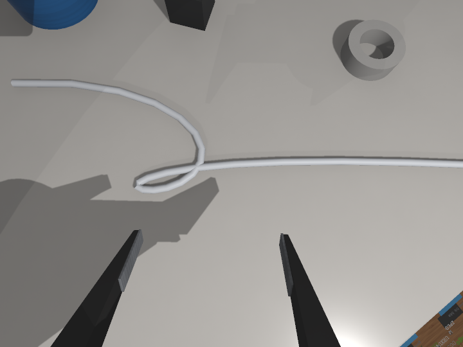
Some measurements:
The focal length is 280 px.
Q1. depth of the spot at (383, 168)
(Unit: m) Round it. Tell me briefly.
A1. It's roughly 0.25 meters from the lens.

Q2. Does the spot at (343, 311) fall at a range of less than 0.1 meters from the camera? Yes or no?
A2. No.

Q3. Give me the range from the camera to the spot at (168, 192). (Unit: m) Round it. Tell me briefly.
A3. I'd estimate 0.25 meters.

